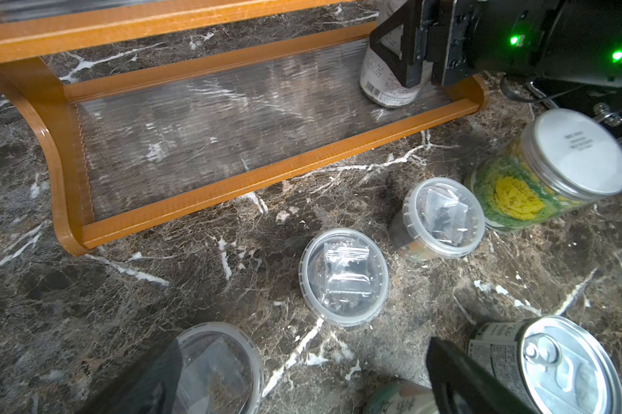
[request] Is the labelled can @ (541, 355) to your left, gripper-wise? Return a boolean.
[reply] False
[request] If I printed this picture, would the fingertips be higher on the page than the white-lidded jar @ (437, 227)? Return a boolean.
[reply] False.
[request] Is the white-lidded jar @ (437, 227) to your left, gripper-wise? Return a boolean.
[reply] False
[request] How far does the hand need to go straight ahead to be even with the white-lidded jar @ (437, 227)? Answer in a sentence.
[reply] Measured along the approach axis, the fingertips are short of the white-lidded jar @ (437, 227) by 0.131m.
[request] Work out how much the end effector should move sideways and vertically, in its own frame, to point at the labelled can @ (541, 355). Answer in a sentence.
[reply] It's 0.177m to the right and 0.091m down in the gripper's frame.
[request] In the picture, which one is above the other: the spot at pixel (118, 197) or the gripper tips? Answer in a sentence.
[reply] The spot at pixel (118, 197) appears above the gripper tips in the picture.
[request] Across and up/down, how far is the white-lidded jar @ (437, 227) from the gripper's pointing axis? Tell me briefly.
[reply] Shift 0.116m to the right and 0.028m down.
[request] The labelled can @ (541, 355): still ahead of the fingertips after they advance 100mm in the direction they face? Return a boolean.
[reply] False
